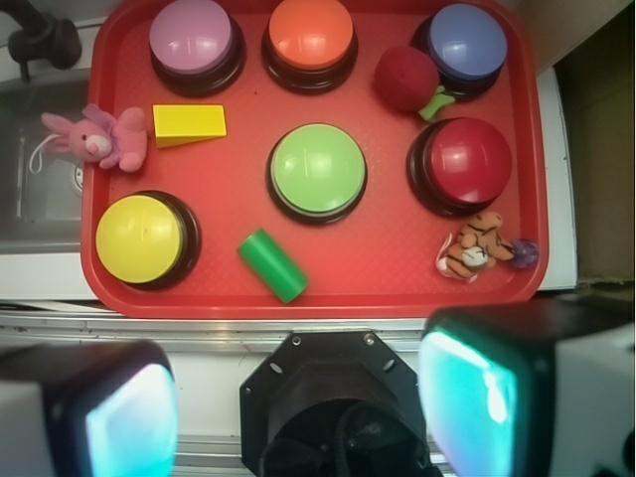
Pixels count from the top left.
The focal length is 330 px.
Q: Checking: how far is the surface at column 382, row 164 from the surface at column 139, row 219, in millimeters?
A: 207 millimeters
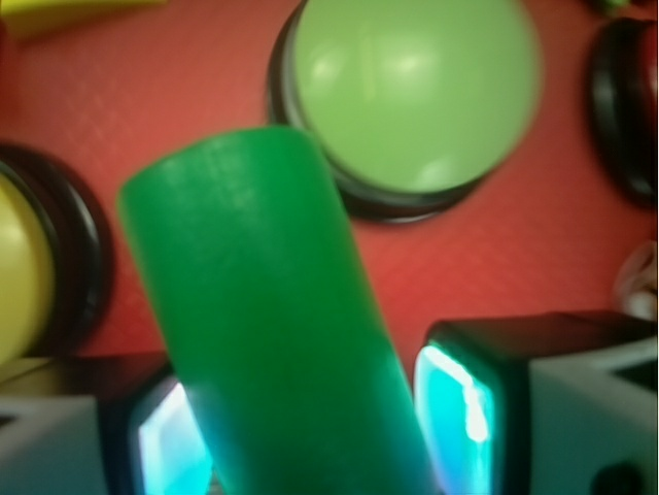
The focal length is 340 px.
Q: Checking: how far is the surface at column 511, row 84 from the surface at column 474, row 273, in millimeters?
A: 71 millimeters
